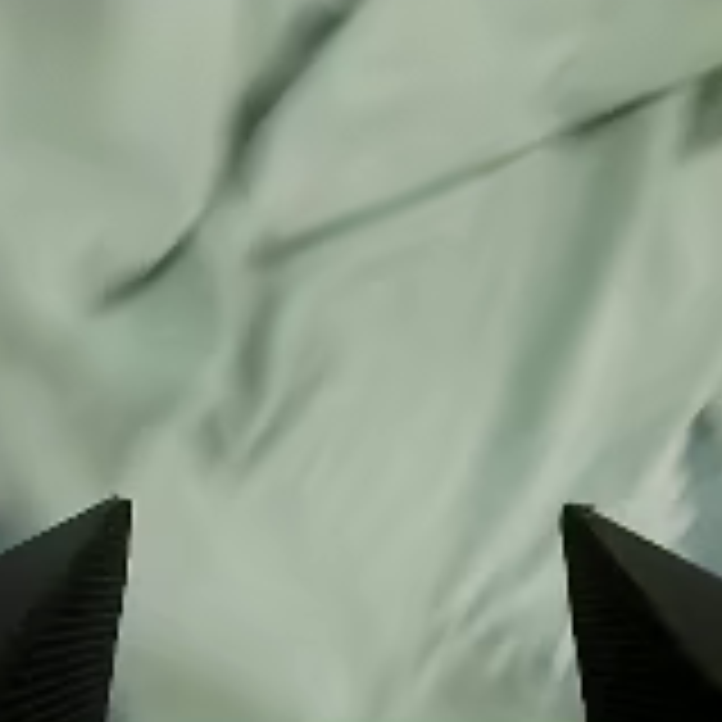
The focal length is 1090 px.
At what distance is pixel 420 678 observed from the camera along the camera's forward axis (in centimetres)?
41.3

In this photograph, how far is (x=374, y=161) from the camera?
380mm

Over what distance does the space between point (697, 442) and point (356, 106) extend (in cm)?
24.5

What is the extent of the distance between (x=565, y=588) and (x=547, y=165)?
0.18 meters

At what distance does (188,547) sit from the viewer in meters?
0.34

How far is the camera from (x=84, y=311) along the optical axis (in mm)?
316

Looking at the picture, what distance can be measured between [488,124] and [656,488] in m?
0.19

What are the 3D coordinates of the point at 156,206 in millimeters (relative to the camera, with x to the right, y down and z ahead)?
(-61, -47, 329)

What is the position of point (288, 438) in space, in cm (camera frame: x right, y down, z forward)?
(-2.4, 2.6, 36.5)

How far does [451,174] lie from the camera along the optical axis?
0.40 metres

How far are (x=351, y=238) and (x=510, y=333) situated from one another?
0.09m

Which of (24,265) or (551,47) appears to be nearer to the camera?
(24,265)

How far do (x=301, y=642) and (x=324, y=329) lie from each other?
0.11m

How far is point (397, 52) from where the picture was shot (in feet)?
1.25

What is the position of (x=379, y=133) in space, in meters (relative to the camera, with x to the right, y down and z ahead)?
(0.006, -0.079, 0.380)

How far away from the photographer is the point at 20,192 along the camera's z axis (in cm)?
30.3

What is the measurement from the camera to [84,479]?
320 millimetres

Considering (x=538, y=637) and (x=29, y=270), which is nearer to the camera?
(x=29, y=270)

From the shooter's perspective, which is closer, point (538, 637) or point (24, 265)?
point (24, 265)

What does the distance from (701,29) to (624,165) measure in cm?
7.7

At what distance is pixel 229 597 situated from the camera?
1.167 ft
